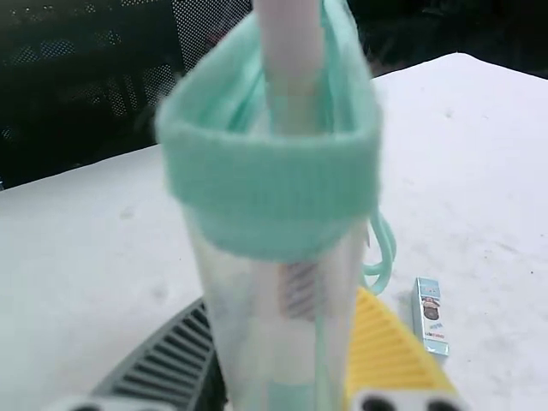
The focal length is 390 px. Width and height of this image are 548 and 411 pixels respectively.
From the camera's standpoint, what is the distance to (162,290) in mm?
303

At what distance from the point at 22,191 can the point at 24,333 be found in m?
0.197

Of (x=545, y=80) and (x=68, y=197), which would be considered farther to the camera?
(x=545, y=80)

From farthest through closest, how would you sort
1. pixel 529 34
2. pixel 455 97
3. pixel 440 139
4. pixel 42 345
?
pixel 529 34
pixel 455 97
pixel 440 139
pixel 42 345

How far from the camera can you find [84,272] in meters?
0.322

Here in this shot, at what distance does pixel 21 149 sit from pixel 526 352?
0.636 metres

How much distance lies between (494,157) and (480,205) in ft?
0.306

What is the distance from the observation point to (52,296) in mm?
304

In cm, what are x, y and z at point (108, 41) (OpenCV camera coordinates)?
(-22.0, -21.9, 51.4)

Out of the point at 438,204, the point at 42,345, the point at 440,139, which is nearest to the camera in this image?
the point at 42,345

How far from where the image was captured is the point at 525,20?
120.6cm

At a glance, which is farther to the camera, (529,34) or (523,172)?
(529,34)

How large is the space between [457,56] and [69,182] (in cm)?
65.2

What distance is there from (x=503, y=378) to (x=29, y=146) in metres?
0.619

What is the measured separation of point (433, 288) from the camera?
0.278 metres

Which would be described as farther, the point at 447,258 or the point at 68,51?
the point at 68,51

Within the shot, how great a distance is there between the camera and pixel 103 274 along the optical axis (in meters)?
0.319

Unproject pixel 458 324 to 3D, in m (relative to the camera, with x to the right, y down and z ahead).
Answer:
(0.127, 0.081, 0.267)

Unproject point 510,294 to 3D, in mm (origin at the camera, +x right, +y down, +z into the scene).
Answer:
(172, 65, 283)

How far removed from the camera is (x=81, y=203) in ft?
1.300

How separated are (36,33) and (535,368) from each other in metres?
0.599

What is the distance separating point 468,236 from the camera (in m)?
0.333

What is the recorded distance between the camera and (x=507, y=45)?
128.6 centimetres
